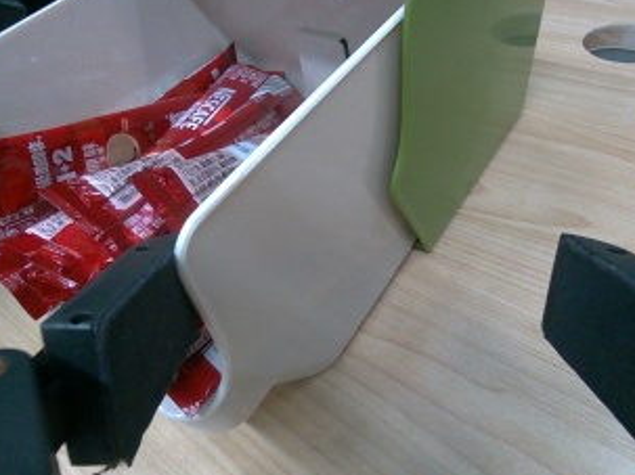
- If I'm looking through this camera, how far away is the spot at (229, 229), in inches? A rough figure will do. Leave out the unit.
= 3
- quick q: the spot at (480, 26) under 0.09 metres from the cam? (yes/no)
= No
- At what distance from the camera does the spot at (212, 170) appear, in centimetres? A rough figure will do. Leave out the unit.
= 16
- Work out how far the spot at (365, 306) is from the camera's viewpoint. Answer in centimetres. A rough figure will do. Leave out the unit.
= 19
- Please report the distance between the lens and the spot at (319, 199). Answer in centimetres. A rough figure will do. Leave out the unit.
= 11
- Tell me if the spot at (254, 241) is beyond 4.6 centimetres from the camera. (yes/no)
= Yes
